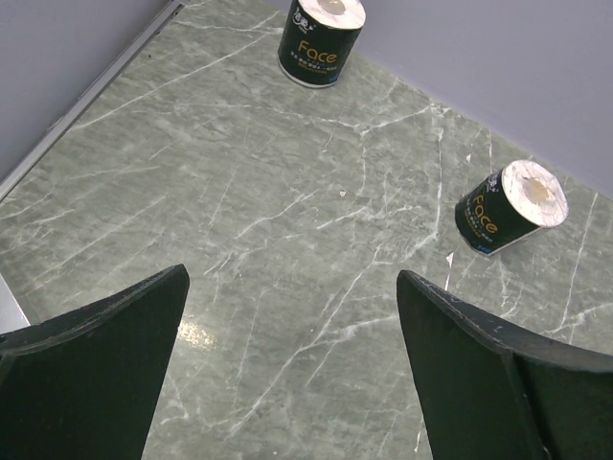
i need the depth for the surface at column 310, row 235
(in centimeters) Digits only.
47
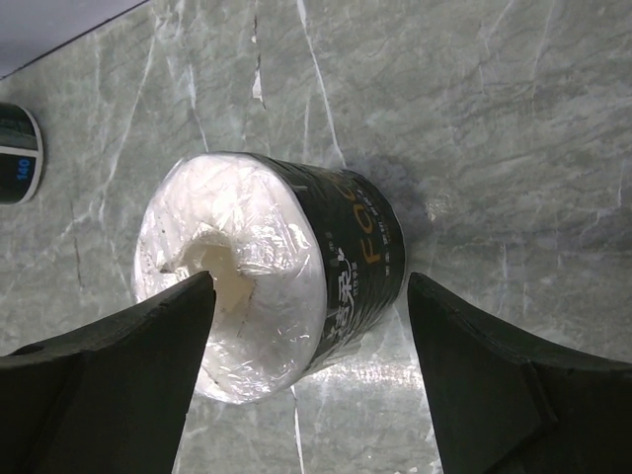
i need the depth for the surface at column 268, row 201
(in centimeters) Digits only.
14
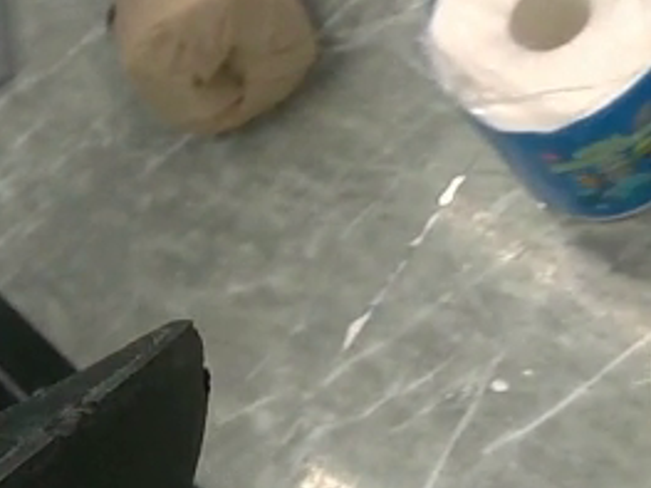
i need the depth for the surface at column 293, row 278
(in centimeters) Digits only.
54
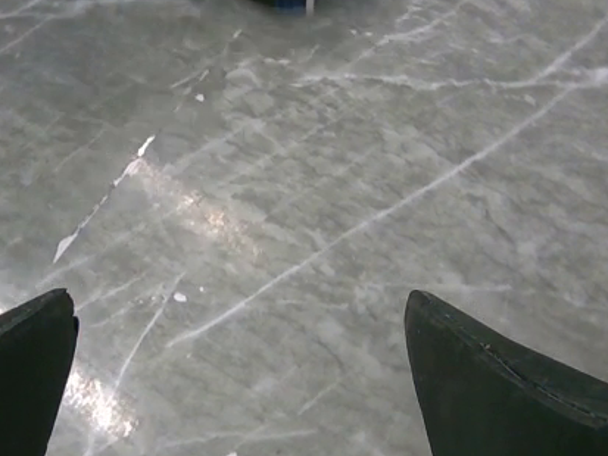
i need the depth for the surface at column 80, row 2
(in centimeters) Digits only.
42
